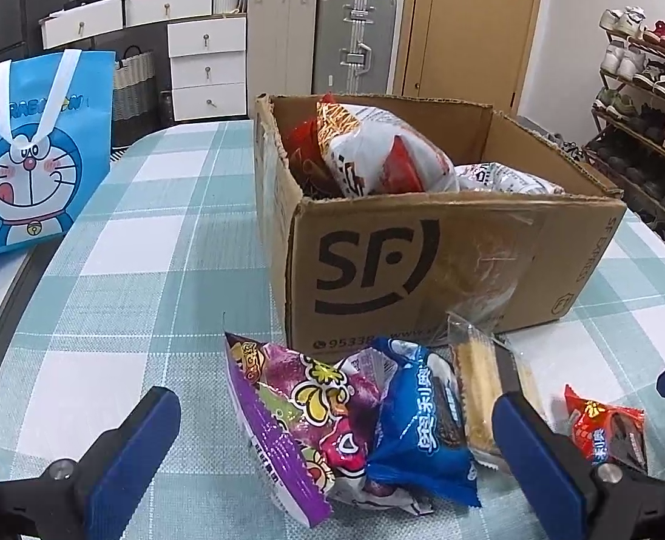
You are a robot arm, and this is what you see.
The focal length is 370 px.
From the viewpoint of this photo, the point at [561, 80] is 1903 mm away.
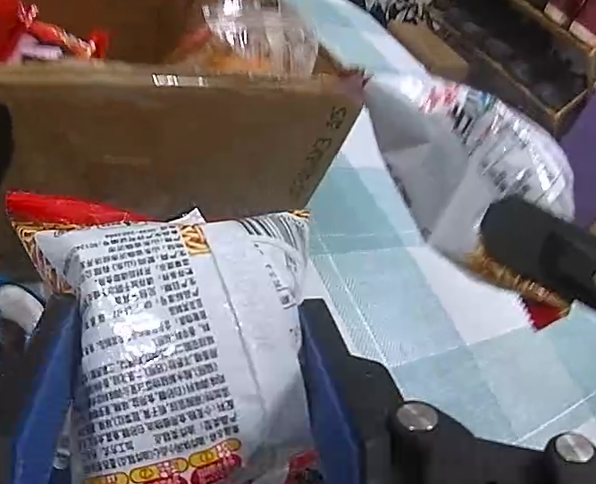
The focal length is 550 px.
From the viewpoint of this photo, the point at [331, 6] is 658 mm away.
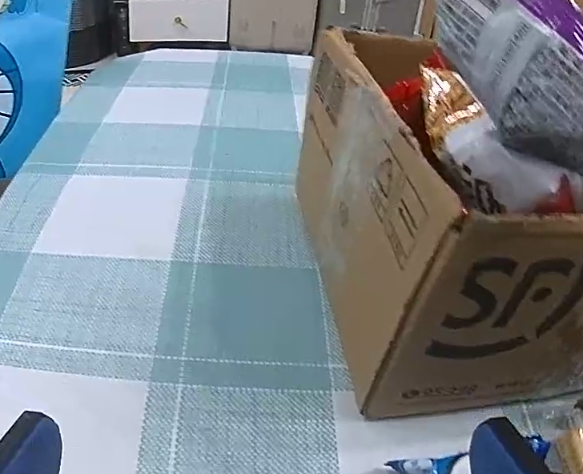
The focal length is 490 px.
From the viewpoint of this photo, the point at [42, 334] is 217 mm away.
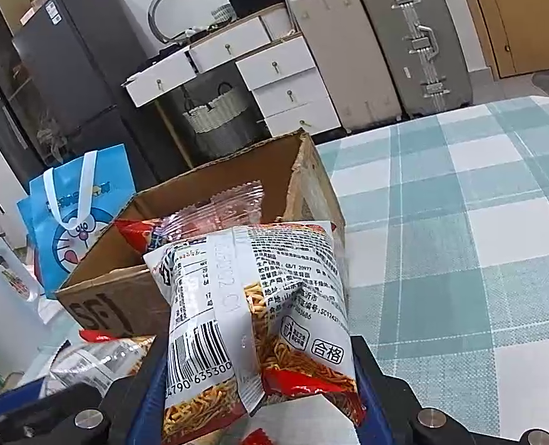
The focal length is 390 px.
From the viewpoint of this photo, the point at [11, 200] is 2631 mm away.
